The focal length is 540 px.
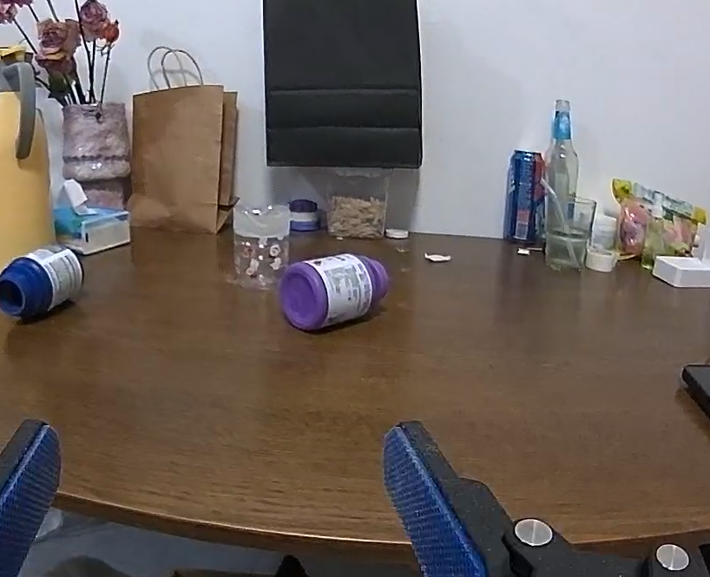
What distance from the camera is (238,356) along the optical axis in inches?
17.00

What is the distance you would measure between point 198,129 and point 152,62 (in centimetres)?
19.6

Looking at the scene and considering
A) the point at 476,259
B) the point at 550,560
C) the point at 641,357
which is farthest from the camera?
the point at 476,259

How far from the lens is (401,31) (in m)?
0.767

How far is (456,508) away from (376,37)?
810mm

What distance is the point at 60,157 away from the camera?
90.7cm

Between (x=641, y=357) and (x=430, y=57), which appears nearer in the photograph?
(x=641, y=357)

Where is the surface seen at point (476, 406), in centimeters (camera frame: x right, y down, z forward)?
(9.1, 8.4, 37.8)

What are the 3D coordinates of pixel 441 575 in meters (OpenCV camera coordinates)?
(0.018, 0.051, 0.086)

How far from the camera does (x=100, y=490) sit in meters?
0.247

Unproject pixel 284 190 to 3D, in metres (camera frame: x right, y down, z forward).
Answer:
(-0.130, -0.184, 0.985)

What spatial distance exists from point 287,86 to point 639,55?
69.7 centimetres

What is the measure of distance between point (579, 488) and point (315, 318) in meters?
0.274

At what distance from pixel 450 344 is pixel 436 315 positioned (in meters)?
0.078

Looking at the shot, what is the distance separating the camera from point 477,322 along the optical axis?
21.49 inches

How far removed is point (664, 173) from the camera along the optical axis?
93.7 centimetres

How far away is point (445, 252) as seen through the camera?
0.841 m

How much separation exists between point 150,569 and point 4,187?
844 millimetres

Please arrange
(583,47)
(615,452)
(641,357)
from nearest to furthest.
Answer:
(615,452)
(641,357)
(583,47)

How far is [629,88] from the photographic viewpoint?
2.936 ft

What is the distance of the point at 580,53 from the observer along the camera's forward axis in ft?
2.894

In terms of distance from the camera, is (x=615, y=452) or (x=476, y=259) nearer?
(x=615, y=452)

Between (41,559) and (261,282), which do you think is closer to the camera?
(261,282)
